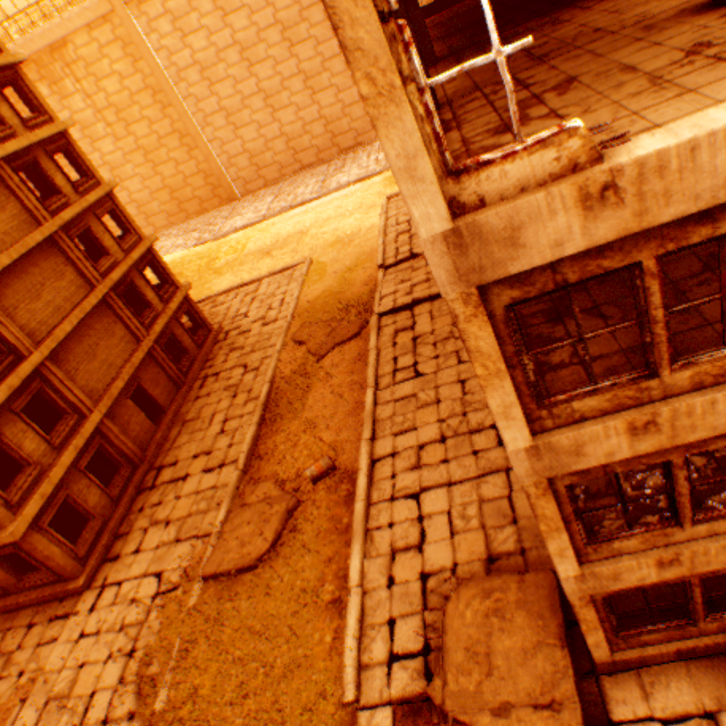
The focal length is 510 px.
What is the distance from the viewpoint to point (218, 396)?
81.2 feet

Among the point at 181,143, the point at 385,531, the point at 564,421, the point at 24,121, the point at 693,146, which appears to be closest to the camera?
the point at 693,146

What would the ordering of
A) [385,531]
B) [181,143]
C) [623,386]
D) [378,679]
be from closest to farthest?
[623,386]
[378,679]
[385,531]
[181,143]

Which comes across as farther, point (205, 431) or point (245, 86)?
point (245, 86)

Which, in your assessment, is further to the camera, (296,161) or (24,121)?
(296,161)

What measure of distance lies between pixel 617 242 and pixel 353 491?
1273cm

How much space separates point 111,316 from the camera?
23.5 metres

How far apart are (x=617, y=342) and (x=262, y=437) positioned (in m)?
16.6

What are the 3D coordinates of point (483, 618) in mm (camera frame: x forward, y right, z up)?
(10811, 2568, -5291)

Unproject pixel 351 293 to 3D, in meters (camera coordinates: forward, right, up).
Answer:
(26.82, -0.48, 3.79)

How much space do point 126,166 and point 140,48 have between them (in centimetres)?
1087

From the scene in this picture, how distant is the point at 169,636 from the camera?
1536 centimetres

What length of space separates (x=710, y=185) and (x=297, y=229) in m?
34.4

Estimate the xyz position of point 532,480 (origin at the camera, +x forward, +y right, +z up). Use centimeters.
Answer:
(646, 220, -148)

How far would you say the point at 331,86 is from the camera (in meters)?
43.7

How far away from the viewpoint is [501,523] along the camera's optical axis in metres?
12.8

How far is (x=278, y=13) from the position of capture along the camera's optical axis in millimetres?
40643

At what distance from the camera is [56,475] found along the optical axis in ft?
60.9

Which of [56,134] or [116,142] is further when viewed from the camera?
[116,142]

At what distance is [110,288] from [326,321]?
9663mm

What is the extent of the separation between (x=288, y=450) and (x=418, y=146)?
16460 millimetres

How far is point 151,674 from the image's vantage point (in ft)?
48.3

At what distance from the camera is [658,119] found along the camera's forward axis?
14.6 ft
